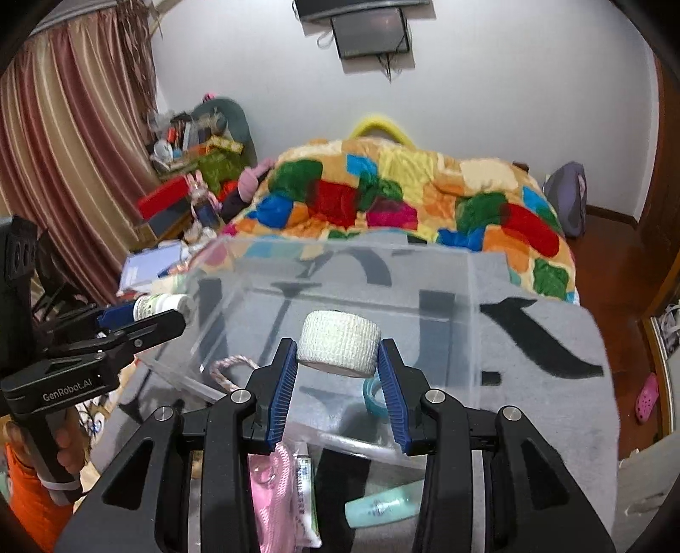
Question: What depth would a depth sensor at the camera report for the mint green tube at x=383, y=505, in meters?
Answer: 0.121 meters.

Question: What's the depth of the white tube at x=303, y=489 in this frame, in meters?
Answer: 0.135 meters.

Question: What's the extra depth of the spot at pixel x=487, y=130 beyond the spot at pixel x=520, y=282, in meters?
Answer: 0.773 meters.

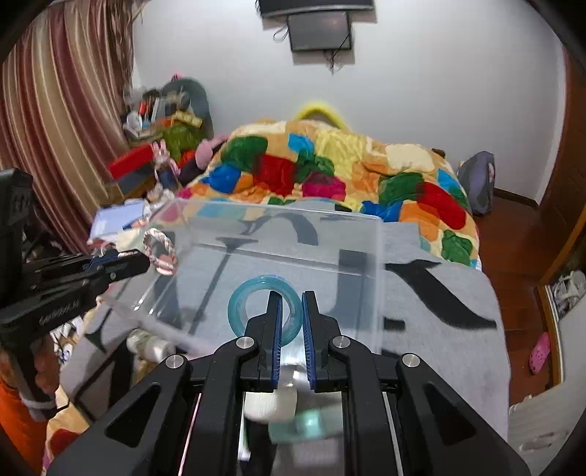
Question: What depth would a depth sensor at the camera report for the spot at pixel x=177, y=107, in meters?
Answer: 1.371 meters.

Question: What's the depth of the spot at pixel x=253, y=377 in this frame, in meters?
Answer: 0.065 meters.

